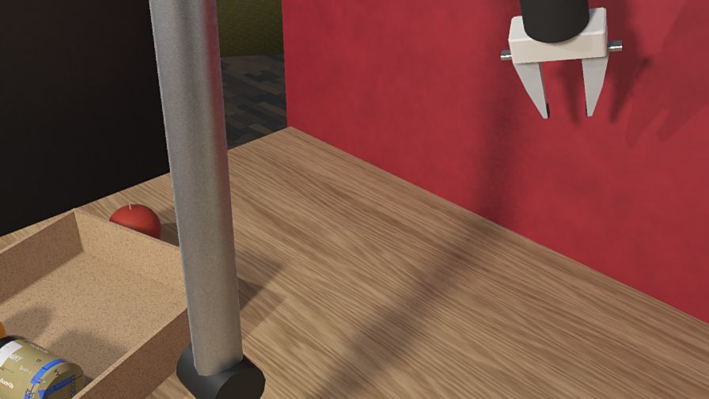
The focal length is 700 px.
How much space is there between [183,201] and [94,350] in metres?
0.480

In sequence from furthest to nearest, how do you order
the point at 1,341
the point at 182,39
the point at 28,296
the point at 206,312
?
the point at 28,296
the point at 1,341
the point at 206,312
the point at 182,39

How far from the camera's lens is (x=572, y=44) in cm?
74.2

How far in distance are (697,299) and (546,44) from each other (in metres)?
0.442

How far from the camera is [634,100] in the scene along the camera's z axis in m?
0.910

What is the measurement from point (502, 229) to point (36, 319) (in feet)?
2.315

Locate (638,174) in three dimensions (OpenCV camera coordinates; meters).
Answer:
(0.383, -0.034, 0.943)

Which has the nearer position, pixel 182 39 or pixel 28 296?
pixel 182 39

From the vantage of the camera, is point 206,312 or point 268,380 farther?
point 268,380

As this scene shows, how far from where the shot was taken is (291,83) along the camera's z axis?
1.423 meters

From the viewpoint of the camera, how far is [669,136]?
2.932ft

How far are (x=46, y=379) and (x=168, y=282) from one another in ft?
0.871

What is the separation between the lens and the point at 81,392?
28.88 inches

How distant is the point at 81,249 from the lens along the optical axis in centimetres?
107.3

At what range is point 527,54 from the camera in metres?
0.767

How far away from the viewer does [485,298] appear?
99.0 cm

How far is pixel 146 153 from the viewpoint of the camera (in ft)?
5.287

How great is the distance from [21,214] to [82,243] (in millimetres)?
472

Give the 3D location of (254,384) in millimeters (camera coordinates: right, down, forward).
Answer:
(-86, 158, 600)

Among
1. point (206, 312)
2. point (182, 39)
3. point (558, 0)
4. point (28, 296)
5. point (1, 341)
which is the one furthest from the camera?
point (28, 296)

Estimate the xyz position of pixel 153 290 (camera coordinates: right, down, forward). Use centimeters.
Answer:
(-28.6, 13.0, 99.4)

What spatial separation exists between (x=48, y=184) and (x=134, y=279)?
573 millimetres

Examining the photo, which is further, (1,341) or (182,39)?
(1,341)
